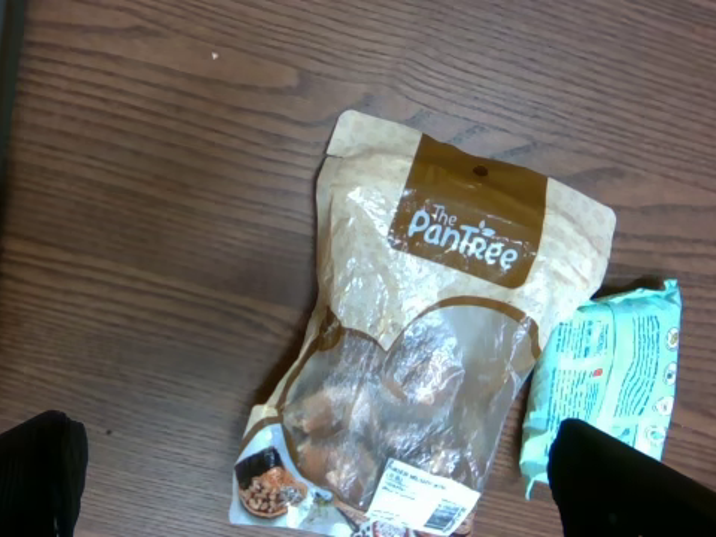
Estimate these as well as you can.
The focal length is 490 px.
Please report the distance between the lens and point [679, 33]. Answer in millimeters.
about 274 millimeters

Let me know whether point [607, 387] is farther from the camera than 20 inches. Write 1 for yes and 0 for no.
0

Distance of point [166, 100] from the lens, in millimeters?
about 240 millimeters

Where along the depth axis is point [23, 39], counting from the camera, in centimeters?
about 22.5 centimeters

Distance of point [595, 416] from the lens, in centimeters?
about 27.6 centimeters

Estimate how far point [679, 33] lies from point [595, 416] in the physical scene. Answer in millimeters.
about 211 millimeters

